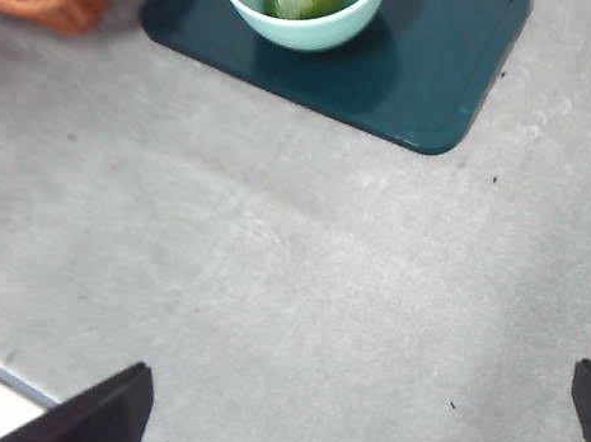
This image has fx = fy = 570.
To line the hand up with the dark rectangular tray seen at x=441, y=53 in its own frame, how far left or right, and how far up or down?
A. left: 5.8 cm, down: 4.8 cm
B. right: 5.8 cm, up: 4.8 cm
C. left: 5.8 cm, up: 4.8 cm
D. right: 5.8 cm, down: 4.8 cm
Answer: B.
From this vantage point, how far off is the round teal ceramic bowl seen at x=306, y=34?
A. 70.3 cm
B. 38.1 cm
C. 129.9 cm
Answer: B.
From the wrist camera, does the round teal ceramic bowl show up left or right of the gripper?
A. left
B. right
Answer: A.
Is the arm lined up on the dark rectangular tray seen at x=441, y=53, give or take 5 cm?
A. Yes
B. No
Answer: B.
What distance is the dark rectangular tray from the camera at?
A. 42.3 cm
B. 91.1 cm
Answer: A.
